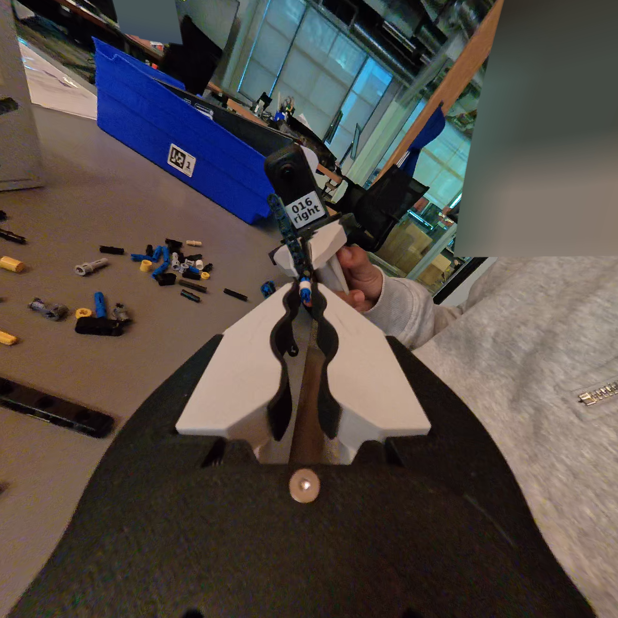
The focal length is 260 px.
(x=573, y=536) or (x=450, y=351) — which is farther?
(x=450, y=351)

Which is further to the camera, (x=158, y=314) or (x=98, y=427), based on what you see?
(x=158, y=314)

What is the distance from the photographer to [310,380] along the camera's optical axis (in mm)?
238

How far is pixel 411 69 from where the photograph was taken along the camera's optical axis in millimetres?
4329

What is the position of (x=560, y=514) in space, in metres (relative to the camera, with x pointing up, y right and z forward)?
(-0.105, 0.128, 0.132)

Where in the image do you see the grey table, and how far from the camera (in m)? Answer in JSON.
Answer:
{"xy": [133, 200], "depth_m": 0.295}

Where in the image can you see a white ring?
(305,285)

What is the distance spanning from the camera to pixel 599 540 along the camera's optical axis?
119 millimetres

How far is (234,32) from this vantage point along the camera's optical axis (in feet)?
15.377

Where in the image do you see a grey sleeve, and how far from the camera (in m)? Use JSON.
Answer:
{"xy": [501, 367], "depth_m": 0.209}

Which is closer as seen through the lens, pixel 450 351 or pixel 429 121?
pixel 450 351

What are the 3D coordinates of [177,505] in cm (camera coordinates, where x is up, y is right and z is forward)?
(-3.6, -2.4, 4.7)

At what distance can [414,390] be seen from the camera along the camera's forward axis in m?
0.074

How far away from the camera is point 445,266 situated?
14.220 ft

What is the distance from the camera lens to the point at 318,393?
0.231 meters

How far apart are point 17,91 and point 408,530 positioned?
1.109ft

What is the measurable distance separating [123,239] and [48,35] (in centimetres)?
498.9

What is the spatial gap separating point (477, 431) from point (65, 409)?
16.3 centimetres

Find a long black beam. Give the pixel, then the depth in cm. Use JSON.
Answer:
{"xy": [57, 414], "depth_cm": 11.6}

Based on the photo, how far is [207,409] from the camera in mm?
68

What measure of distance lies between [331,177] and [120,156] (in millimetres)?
1383

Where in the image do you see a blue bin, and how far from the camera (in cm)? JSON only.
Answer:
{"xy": [174, 133], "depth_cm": 37.4}
